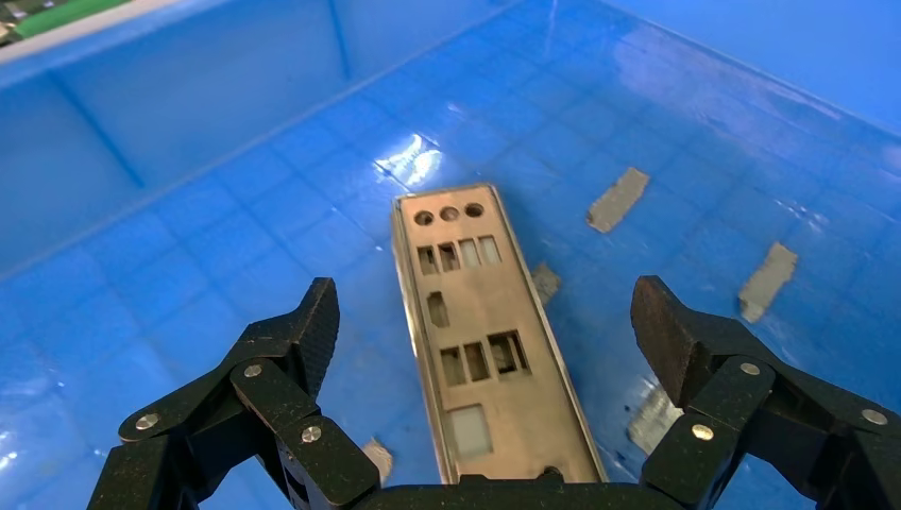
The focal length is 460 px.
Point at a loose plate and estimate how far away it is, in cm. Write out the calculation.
Pixel: (482, 340)
Edges: (416, 357), (549, 329)
Size in pixels = sqrt((549 - 416)**2 + (357 - 329)**2) = 136 px
Physical size ~ 4.7 cm
Depth = focal length * physical size / size in pixels = 460 * 4.7 / 136 = 15.9 cm
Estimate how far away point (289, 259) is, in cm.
19.2
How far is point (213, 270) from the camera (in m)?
0.19
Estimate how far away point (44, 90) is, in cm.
16.0
